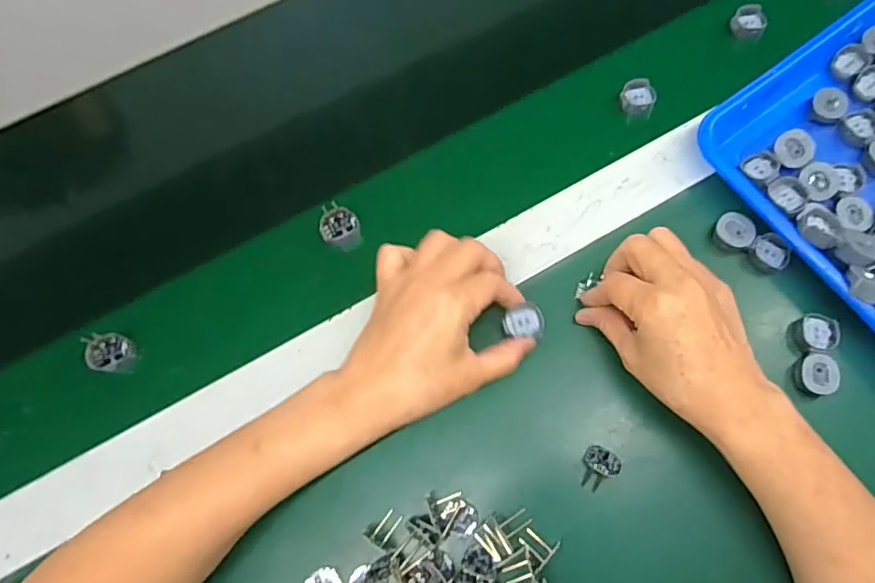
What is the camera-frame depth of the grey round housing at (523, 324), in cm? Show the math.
Edges: (501, 324), (544, 324)
True size parallel to the image plane ≈ 3.1 cm
Apparent size = 544 − 501 = 43 px
Focal length ≈ 550 px
Depth = focal length × true size / apparent size = 550 × 3.1 / 43 = 39.7 cm
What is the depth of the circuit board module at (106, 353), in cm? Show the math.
Edges: (82, 353), (137, 353)
True size parallel to the image plane ≈ 4.0 cm
Apparent size = 137 − 82 = 55 px
Depth = focal length × true size / apparent size = 550 × 4.0 / 55 = 40.0 cm
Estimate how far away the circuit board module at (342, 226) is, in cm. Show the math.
Edges: (339, 205), (340, 249)
True size parallel to the image plane ≈ 3.5 cm
Apparent size = √((340 − 339)² + (249 − 205)²) = 44 px
Depth = focal length × true size / apparent size = 550 × 3.5 / 44 = 43.8 cm
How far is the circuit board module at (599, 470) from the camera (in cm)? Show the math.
Edges: (596, 444), (596, 491)
True size parallel to the image plane ≈ 3.2 cm
Apparent size = 491 − 444 = 47 px
Depth = focal length × true size / apparent size = 550 × 3.2 / 47 = 37.4 cm
